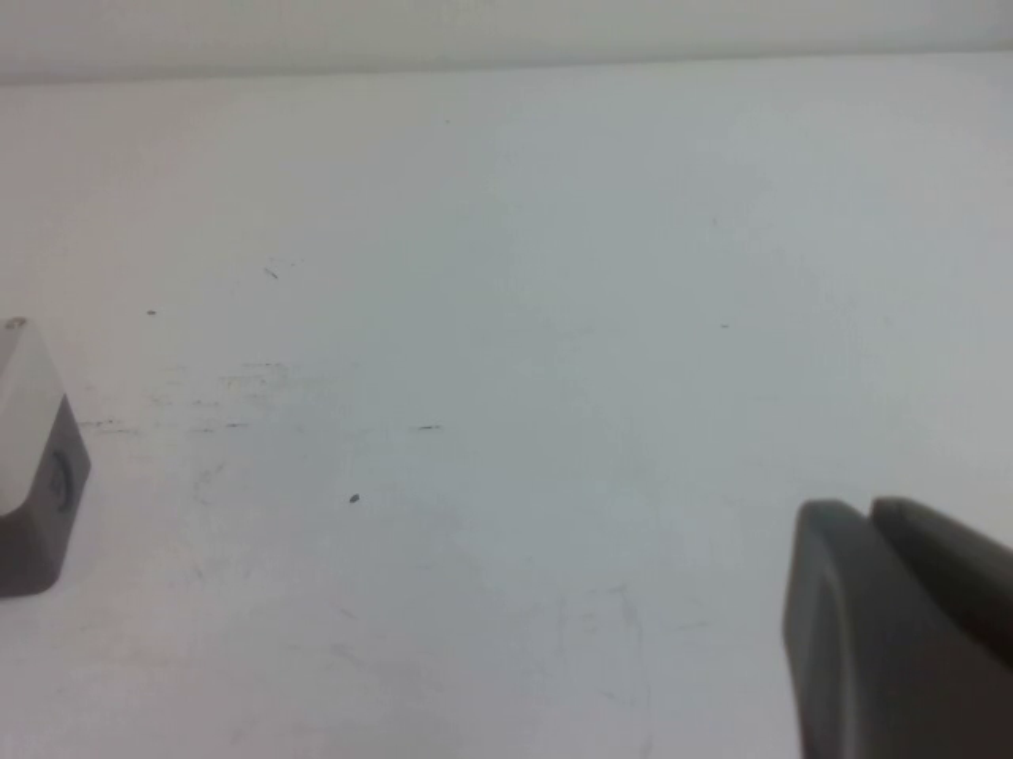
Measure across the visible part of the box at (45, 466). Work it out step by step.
Real size ≈ 8.2 cm
Edges: (45, 347), (45, 589)
Size in pixels = 589 − 347 = 242 px
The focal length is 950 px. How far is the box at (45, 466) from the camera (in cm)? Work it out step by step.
Depth = focal length × real size / size in pixels = 950 × 8.2 / 242 = 32.2 cm
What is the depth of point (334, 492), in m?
0.351
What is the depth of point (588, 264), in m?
0.478
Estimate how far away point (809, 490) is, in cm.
33.9
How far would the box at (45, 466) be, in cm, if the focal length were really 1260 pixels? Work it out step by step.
Depth = focal length × real size / size in pixels = 1260 × 8.2 / 242 = 42.7 cm
